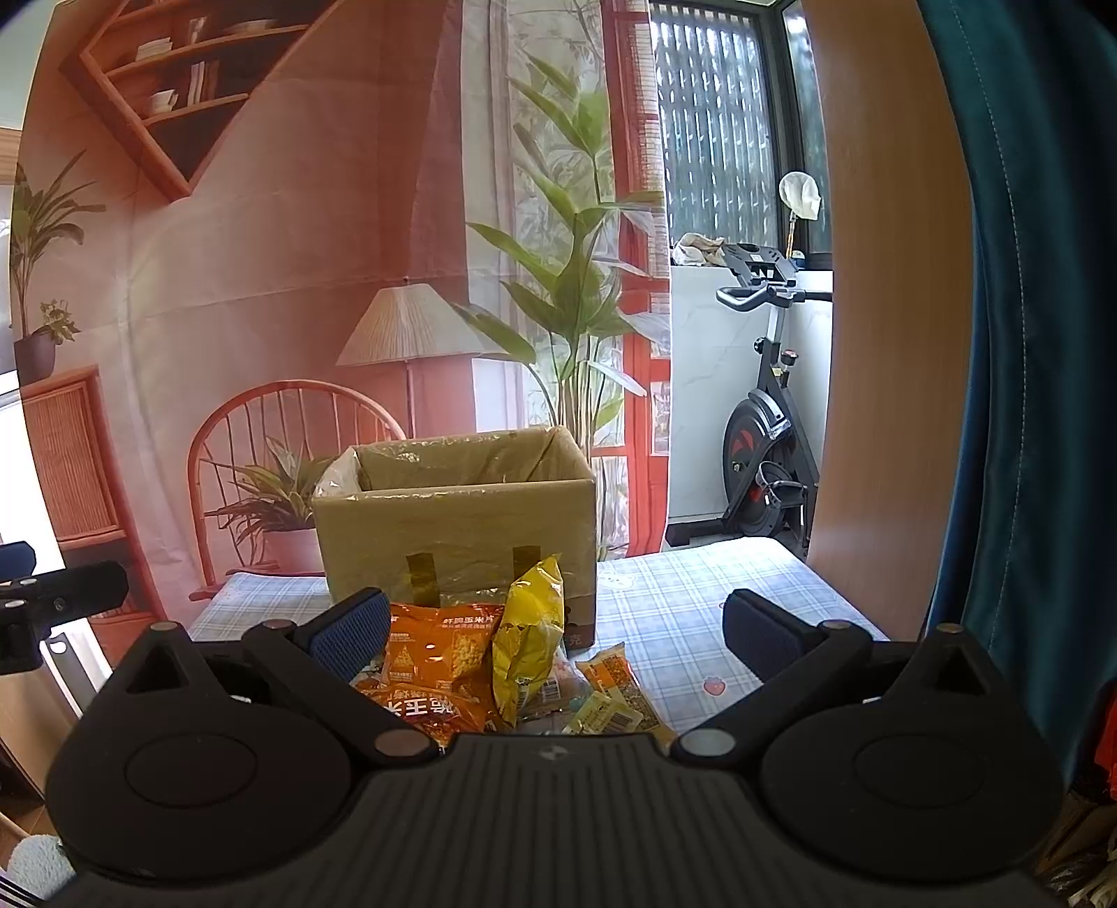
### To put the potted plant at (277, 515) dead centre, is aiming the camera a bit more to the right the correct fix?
no

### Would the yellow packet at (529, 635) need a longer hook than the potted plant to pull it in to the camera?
no

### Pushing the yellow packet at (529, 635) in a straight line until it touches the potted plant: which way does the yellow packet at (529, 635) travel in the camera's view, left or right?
left

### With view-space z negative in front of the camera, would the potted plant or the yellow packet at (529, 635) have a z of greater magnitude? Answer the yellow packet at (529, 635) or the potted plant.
the potted plant

